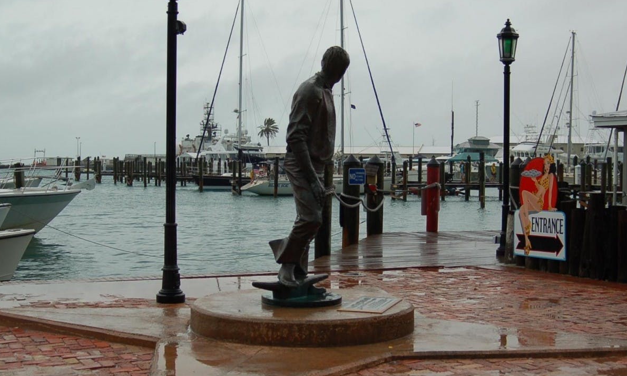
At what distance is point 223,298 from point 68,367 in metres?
1.81

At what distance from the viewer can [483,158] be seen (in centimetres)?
5702

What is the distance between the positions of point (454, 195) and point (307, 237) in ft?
208

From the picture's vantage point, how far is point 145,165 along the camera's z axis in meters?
80.1

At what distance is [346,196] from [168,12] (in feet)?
22.3

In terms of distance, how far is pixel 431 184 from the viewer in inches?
693

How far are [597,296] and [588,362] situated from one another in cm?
370

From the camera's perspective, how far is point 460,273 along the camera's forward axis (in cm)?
1151

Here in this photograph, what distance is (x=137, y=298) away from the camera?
896cm

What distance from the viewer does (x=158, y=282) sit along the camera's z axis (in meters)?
10.3

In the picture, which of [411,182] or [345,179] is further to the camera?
[411,182]

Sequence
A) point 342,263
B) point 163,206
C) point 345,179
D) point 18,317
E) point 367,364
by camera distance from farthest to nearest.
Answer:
point 163,206 > point 345,179 > point 342,263 > point 18,317 > point 367,364

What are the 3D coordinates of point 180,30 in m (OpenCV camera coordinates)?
(-1.45, -1.72, 8.82)

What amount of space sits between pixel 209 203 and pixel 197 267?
115 ft

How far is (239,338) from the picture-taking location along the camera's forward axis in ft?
21.2

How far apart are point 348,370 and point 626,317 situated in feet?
12.4

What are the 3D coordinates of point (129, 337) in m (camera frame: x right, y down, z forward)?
(-1.51, 1.23, 6.64)

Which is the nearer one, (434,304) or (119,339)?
(119,339)

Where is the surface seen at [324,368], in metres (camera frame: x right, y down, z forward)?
(0.08, 1.27, 5.67)

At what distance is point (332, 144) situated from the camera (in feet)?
24.5

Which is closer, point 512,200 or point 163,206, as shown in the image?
point 512,200

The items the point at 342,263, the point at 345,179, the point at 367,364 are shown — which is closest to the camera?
the point at 367,364

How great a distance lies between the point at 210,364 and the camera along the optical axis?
578cm
